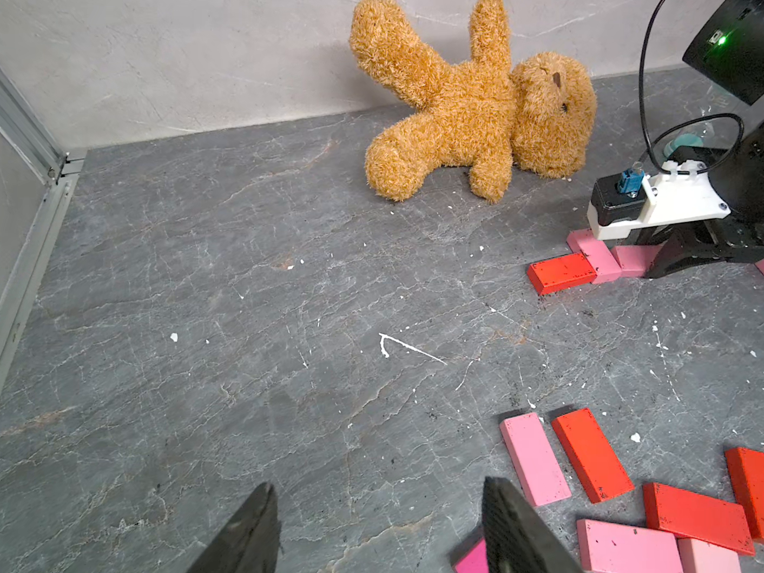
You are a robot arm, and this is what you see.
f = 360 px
[INFO] shift to point the gripper at the red block near <687, 513> (centimeters; count right and down as positive): (21.0, 14.7)
[INFO] L/R offset from the fingertips to the light pink block near <629, 552> (centimeters; positive means right): 16.3
